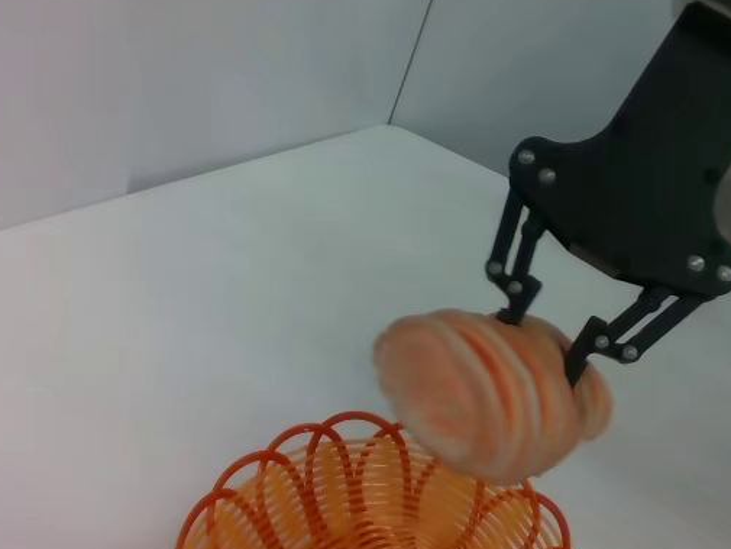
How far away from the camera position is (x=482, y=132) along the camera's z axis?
2.872 feet

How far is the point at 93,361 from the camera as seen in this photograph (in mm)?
436

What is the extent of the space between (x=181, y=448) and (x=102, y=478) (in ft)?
0.130

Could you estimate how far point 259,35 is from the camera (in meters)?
0.623

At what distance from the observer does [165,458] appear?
39.3cm

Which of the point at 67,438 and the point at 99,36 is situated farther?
the point at 99,36

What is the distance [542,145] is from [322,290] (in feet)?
0.961

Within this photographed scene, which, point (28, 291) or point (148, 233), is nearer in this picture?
point (28, 291)

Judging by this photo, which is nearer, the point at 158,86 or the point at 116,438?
the point at 116,438

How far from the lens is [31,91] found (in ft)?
1.558

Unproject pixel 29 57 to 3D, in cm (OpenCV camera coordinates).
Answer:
(-17.3, -11.2, 46.2)

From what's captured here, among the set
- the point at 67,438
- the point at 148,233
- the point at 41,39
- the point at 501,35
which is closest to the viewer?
the point at 67,438

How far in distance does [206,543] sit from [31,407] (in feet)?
0.428

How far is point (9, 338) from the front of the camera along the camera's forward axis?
0.432 metres

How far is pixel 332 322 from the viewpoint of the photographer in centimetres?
53.3

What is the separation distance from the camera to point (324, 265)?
1.945 ft

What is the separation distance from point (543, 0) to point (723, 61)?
1.815ft

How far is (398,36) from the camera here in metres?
0.808

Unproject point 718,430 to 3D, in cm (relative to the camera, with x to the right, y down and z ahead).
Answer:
(22.4, 9.9, 56.1)

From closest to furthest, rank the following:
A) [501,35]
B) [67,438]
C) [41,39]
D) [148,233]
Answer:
[67,438] → [41,39] → [148,233] → [501,35]

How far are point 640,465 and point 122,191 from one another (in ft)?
1.199

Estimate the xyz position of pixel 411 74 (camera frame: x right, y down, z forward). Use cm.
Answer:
(4.6, -19.7, 86.7)

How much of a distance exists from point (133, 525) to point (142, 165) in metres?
0.295
